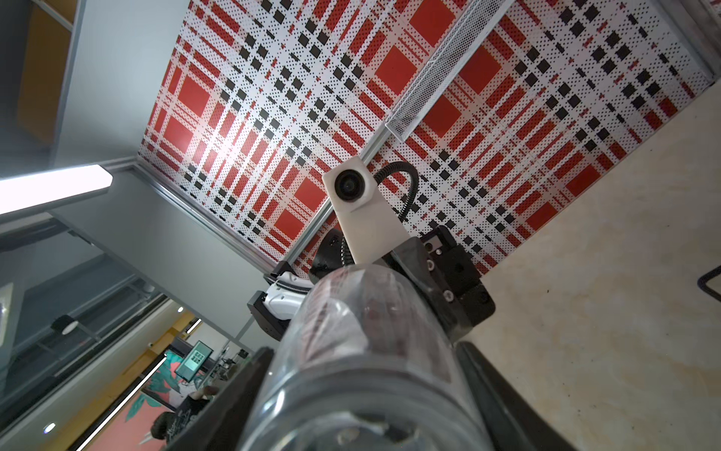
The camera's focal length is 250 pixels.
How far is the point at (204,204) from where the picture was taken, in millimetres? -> around 763 millimetres
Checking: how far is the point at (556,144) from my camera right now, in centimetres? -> around 59.1 centimetres
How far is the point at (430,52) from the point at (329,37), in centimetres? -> around 22.8 centimetres
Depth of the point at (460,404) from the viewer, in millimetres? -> around 62 millimetres
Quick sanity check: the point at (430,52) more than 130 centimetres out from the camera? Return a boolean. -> false
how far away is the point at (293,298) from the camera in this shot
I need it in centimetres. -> around 38.4 centimetres
